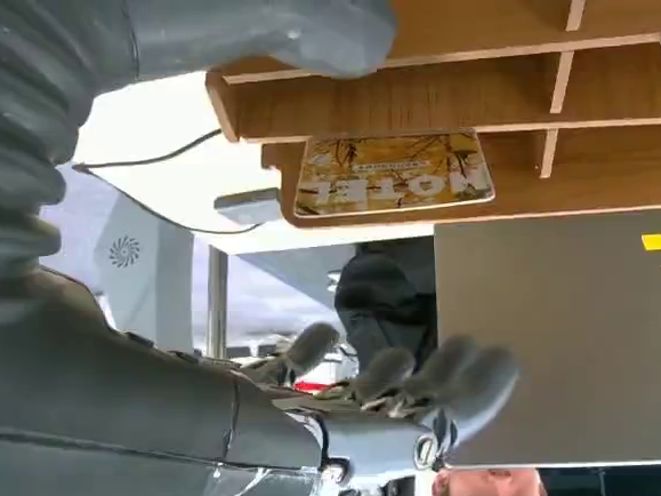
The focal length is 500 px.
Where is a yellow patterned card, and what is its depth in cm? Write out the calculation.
Position in the image: (406, 172)
Opposite edges: (300, 178), (488, 169)
Span in the image = sqrt((488 - 300)**2 + (178 - 169)**2) = 188 px
True span ~ 5.3 cm
Depth = focal length * true span / span in the image = 500 * 5.3 / 188 = 14.1 cm
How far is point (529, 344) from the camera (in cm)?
30.0
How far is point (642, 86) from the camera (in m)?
0.154
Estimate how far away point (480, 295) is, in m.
0.324
